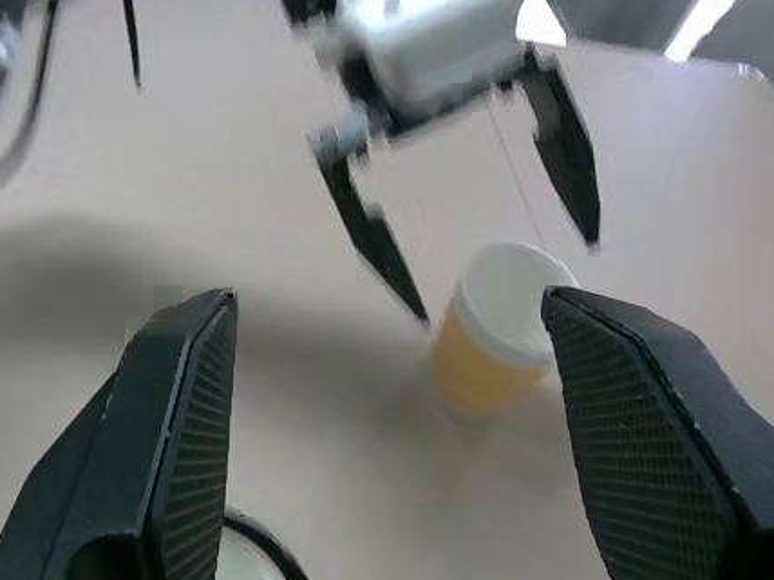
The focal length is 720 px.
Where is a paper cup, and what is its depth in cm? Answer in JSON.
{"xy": [494, 346], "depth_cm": 36.4}
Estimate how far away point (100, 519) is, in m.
0.060
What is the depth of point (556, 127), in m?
0.285
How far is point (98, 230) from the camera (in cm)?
44.8
